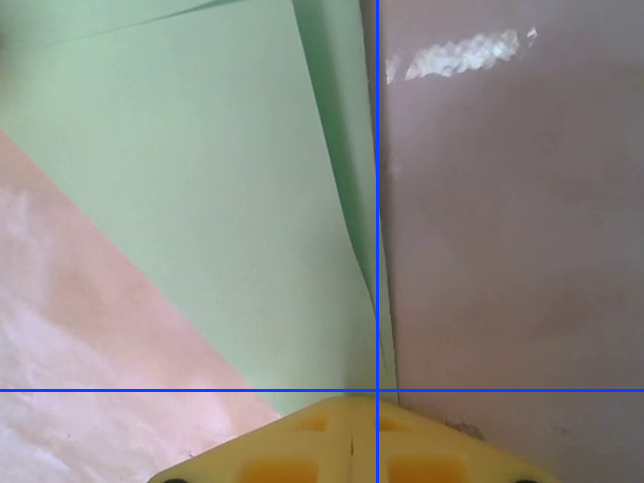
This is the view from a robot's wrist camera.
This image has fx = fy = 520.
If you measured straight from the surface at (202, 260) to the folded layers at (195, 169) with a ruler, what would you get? 17mm
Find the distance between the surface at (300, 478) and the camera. 72mm
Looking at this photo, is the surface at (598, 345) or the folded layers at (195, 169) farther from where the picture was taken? The folded layers at (195, 169)
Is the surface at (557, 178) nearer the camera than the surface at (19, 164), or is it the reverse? The surface at (557, 178)
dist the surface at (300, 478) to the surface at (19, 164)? 88mm
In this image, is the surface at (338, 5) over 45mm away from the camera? Yes
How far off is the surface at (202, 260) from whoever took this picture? 95mm
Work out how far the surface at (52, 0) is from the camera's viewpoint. 90mm
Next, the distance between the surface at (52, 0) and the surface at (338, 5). 55mm
